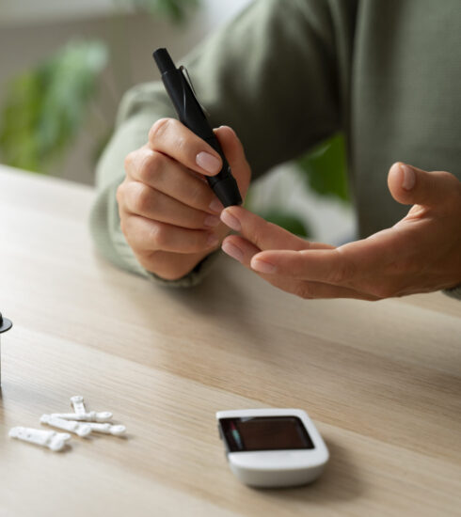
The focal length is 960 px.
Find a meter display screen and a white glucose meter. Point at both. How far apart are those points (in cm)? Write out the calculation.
Meter display screen: pixel (264, 433), depth ≈ 49.6 cm
White glucose meter: pixel (272, 446), depth ≈ 48.6 cm
Offset across the image ≈ 0.6 cm
Depth offset = 49.6 - 48.6 = 1.0 cm
Distance = √(offset across the image² + depth offset²) = √(0.6² + 1.0²) = 1.2 cm
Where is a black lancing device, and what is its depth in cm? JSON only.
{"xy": [196, 124], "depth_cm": 58.8}
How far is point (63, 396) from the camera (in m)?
0.545
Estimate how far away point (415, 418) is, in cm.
53.6
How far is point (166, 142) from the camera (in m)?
0.595
